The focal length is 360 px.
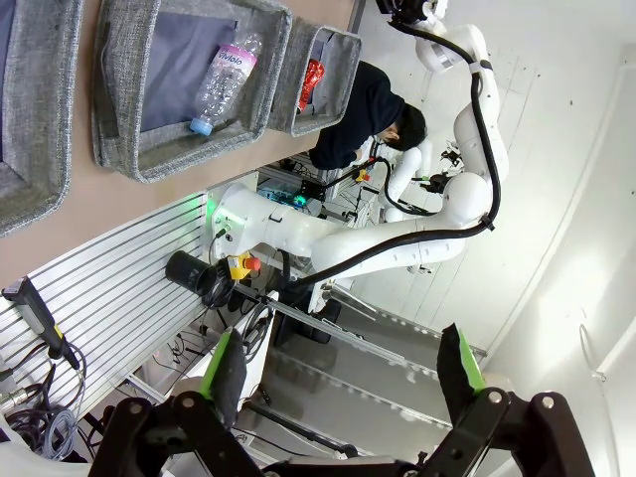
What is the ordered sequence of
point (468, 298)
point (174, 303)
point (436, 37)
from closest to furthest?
point (436, 37), point (174, 303), point (468, 298)

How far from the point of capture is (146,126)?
1.334 feet

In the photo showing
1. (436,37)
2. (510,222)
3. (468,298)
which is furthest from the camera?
(468,298)

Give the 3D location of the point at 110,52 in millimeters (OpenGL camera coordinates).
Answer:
(-201, 184, -268)

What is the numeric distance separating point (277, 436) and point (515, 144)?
3.612 m

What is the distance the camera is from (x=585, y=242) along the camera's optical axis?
2492mm

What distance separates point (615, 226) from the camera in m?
2.046

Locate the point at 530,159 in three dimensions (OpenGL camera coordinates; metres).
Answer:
(2.010, 0.818, -3.005)

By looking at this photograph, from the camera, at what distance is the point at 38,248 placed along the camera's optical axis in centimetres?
31.6

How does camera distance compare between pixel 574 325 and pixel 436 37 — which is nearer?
pixel 436 37

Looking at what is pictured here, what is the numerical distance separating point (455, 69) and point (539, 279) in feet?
7.615

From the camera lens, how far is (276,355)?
365.5cm

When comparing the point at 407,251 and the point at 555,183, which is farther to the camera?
the point at 555,183

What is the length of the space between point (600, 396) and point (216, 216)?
7.520ft

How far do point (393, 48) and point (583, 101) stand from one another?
1969 mm

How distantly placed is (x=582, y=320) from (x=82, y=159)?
2908 millimetres

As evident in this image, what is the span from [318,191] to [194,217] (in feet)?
4.222

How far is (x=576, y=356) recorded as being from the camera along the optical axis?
80.60 inches

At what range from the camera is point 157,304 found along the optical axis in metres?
0.821

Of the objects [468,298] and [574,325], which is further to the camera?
[468,298]

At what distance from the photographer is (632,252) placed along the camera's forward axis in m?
1.728

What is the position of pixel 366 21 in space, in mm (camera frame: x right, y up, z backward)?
(457, 2278, -3176)

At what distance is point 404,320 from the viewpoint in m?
4.196
